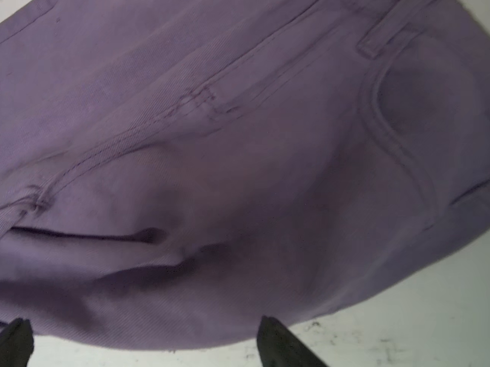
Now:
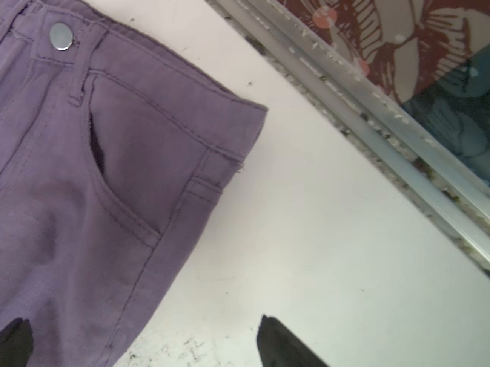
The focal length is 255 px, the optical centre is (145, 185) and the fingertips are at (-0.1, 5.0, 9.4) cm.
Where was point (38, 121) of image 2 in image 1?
[303, 57]
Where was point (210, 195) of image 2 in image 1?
out of view
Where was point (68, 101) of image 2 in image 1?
[357, 48]
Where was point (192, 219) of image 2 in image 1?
[468, 225]
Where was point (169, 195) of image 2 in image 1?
[453, 189]
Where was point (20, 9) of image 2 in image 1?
out of view
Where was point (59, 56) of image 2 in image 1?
out of view
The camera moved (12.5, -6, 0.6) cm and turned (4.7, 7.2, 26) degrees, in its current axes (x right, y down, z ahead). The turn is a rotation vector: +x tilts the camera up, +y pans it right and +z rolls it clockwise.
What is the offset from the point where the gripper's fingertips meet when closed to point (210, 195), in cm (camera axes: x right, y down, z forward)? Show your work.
Same point in image 1: out of view, so can't triangulate
Depth ≈ 15.6 cm
Right of the camera = (x - centre x) × depth / focal length = (210 - 145) × 15.6 / 255 = 4.0 cm
Down from the camera = (y - centre y) × depth / focal length = (195 - 185) × 15.6 / 255 = 0.6 cm
Offset = (right, down, depth) - fingertips = (4.0, 0.6, 15.6) - (-0.1, 5.0, 9.4) = (4.1, -4.4, 6.2) cm
Between the fingers? no
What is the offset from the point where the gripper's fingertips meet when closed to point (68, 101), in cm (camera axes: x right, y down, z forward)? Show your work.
Same point in image 1: (357, 48)
Lens distortion: small
Without the rotation = (357, 48) rotated by (-4.7, -7.2, -26) degrees = (235, 20)
Shift in x = 235 - 68 = 167 px
Pixels from centre = 235 - 145 = 90 px
Depth = (focal length × move right - pixels from centre × move ahead) / shift = (255 × 12.5 - 90 × 0.6) / 167 = (3187.5 - 54) / 167 = 3133.5 / 167 = 18.8 cm
Right of the camera ≈ -5.7 cm
Down from the camera ≈ -5.8 cm
Offset = (right, down, depth) - fingertips = (-5.7, -5.8, 18.8) - (-0.1, 5.0, 9.4) = (-5.6, -10.8, 9.4) cm
Between the fingers? no
